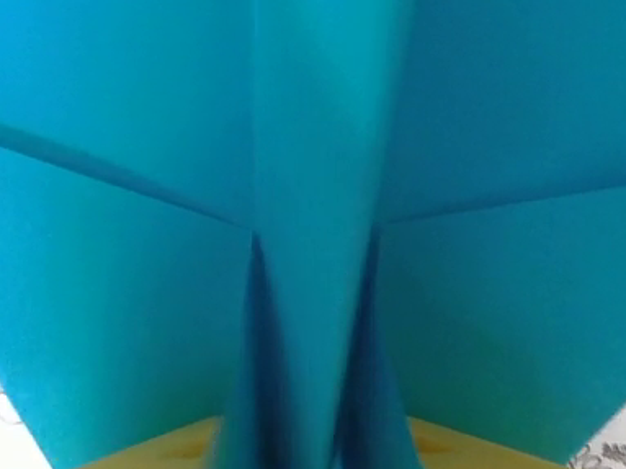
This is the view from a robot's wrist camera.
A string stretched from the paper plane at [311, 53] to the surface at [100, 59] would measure 2.9 cm.
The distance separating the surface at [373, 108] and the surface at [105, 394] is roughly 5.6 cm.
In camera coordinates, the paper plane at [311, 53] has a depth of 8.5 cm.
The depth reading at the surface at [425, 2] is 8.6 cm.
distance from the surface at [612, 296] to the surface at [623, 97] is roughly 2.9 cm
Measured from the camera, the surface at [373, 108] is 8.7 cm away.
